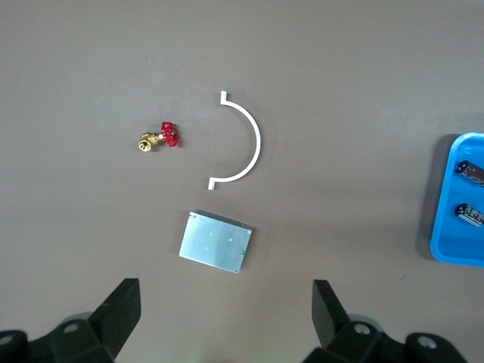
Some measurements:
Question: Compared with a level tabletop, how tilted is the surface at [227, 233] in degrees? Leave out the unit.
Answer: 0

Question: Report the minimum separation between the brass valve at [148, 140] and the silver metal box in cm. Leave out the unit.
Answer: 15.0

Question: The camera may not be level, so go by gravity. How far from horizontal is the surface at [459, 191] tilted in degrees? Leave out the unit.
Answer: 2

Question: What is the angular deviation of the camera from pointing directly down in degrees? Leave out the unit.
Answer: 8

